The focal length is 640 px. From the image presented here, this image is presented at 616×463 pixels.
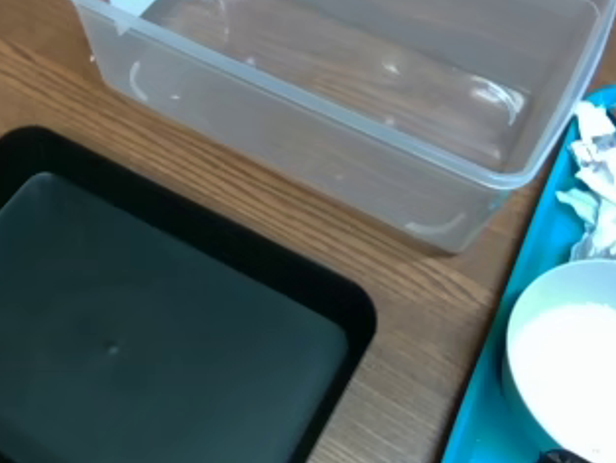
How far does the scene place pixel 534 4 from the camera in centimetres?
44.6

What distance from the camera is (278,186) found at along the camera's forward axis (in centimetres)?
44.7

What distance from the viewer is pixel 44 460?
1.115 ft

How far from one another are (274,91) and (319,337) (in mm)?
148

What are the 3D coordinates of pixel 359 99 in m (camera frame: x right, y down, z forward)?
(0.037, -0.099, 0.491)

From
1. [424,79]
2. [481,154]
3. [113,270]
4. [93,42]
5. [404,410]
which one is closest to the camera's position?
[404,410]

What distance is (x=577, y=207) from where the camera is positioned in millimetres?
437

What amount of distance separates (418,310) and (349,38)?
9.31 inches

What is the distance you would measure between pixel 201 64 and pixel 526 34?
9.14 inches

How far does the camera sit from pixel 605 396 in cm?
37.3

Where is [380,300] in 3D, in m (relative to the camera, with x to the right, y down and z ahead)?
(0.044, 0.043, 0.409)

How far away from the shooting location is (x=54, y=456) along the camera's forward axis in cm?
34.2

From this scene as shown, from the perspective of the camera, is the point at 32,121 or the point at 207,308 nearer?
the point at 207,308

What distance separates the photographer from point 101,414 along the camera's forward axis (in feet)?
1.165

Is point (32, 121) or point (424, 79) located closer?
point (32, 121)

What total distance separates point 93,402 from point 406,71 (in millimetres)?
334

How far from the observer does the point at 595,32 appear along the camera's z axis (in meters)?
0.402

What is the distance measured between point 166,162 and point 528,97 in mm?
268

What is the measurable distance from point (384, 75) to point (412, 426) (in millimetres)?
267

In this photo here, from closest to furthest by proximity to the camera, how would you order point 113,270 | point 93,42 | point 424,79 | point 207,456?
point 207,456 → point 113,270 → point 93,42 → point 424,79

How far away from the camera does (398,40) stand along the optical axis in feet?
1.704

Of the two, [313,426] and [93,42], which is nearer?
[313,426]

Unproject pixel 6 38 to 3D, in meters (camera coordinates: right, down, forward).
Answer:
(-0.248, -0.159, 0.501)
